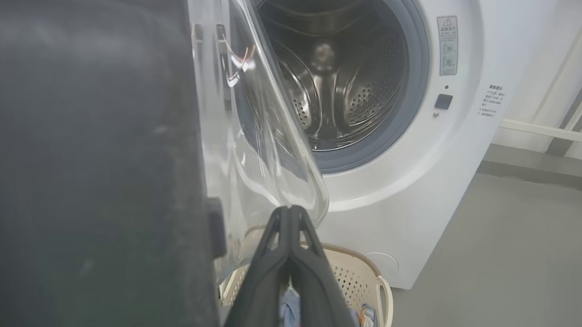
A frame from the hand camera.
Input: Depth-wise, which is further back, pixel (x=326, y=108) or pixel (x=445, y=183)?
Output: pixel (x=326, y=108)
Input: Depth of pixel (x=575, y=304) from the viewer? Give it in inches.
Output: 25.2 in
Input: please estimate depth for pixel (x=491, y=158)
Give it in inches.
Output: 49.2 in
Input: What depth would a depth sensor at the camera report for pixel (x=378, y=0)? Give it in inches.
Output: 14.6 in
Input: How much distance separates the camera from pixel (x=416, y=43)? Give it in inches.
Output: 15.0 in
